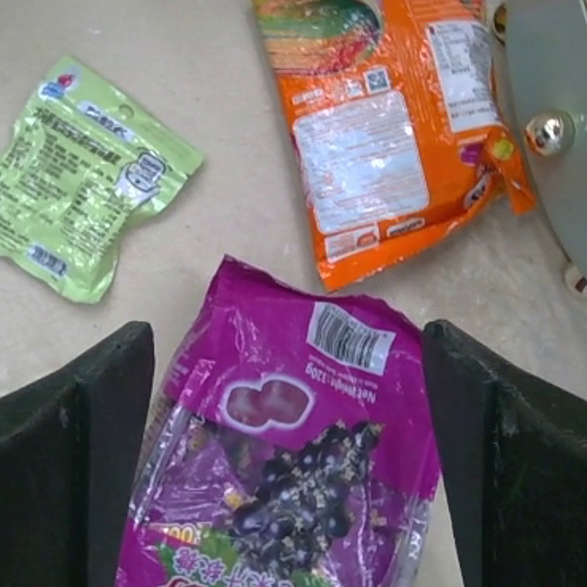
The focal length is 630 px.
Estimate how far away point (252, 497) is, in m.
0.26
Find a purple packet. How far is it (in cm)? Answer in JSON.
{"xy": [290, 481], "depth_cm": 26.8}
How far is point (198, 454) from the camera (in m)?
0.26
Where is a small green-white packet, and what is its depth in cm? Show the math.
Location: (75, 178)
Edges: (19, 267), (135, 102)
Apparent size = √((135 - 19)² + (267 - 102)²) = 202 px
True size ≈ 10.2 cm
Distance from the camera = focal length × true size / apparent size = 630 × 10.2 / 202 = 31.8 cm
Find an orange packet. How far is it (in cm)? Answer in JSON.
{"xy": [393, 115], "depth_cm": 31.8}
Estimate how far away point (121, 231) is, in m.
0.31
